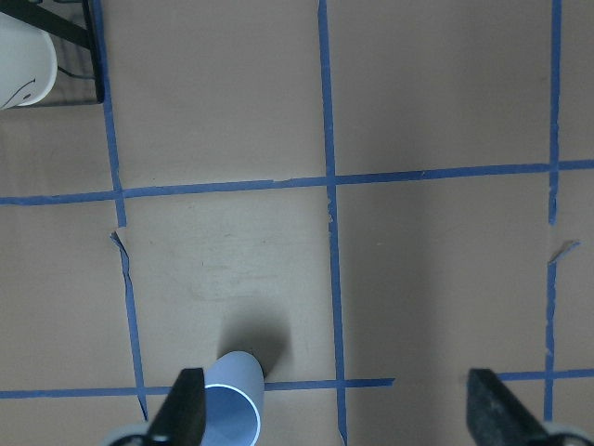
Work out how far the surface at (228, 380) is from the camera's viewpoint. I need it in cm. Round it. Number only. 41
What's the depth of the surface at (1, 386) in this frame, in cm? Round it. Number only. 52
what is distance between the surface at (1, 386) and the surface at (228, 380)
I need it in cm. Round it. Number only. 32
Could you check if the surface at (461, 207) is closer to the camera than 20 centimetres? no
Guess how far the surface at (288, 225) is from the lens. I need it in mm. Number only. 484
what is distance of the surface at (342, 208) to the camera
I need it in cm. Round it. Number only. 48
